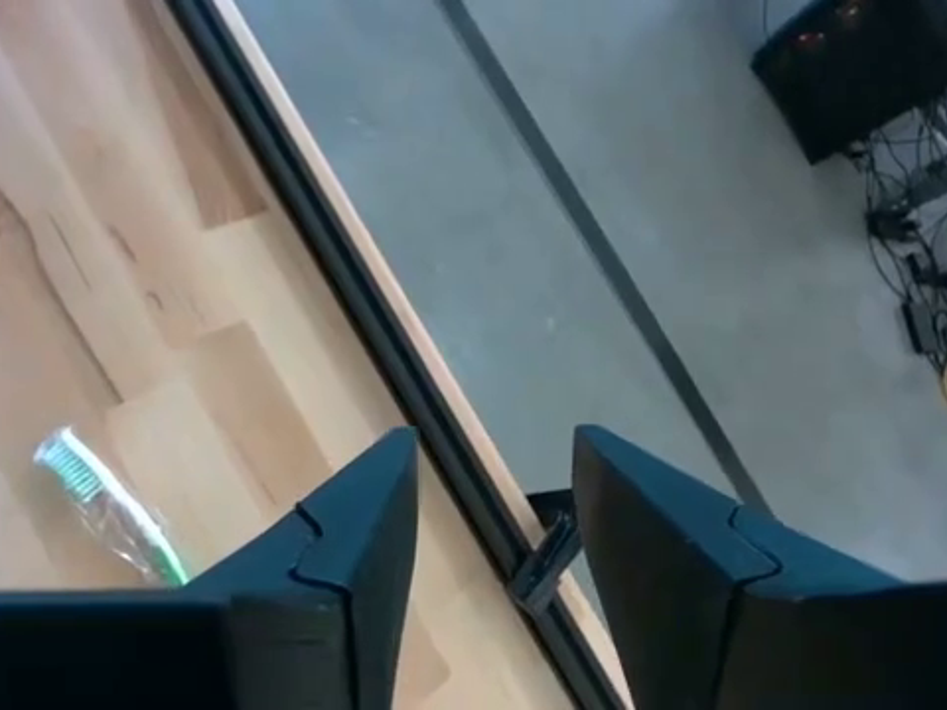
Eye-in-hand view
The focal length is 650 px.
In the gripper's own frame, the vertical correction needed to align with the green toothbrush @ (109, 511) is 4.7 inches down.
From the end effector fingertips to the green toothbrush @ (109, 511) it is 10.1 inches.
